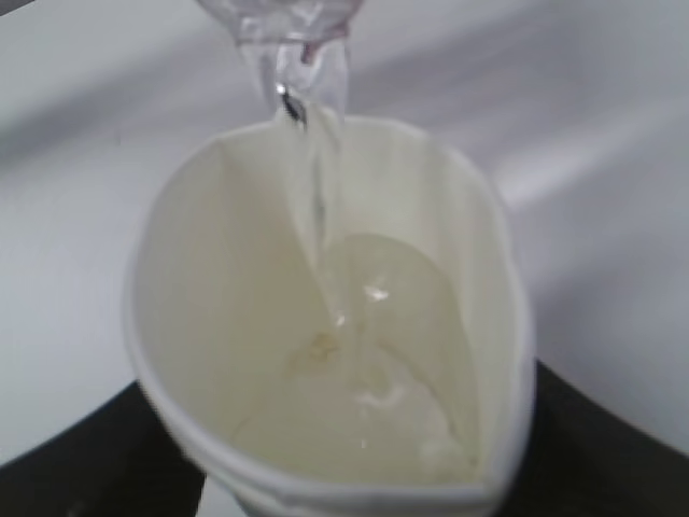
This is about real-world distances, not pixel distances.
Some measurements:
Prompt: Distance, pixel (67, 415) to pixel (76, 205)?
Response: roughly 14.7 cm

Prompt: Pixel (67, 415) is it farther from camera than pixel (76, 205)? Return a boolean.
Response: false

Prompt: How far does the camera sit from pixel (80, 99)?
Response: roughly 42.5 cm

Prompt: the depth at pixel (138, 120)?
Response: roughly 38.4 cm

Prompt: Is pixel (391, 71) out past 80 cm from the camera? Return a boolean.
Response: false

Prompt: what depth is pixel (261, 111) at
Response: roughly 35.1 cm

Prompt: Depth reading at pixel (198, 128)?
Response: roughly 35.7 cm

